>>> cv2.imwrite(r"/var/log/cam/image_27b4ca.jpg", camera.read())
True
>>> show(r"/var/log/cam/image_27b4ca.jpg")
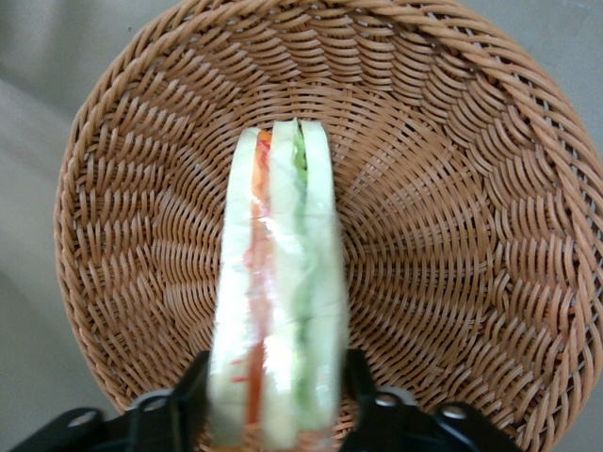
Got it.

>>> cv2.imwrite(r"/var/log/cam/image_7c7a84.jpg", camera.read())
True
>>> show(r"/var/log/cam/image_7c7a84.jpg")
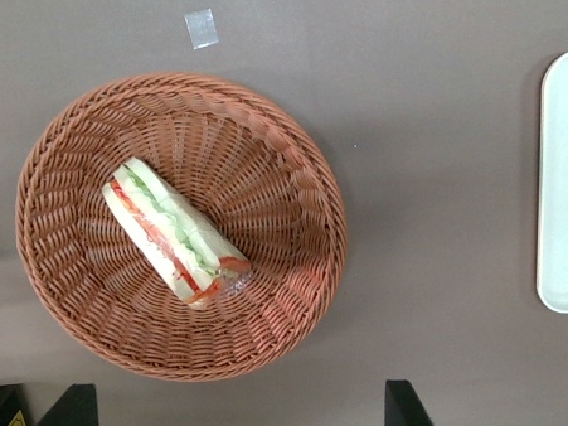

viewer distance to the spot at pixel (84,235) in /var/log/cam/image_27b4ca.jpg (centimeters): 22.4
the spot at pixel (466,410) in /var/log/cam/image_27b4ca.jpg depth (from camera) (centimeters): 10.2
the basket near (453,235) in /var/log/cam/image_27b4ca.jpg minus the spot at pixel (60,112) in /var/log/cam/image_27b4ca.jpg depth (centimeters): -6.4
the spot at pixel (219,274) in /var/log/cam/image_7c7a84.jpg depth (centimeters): 37.8
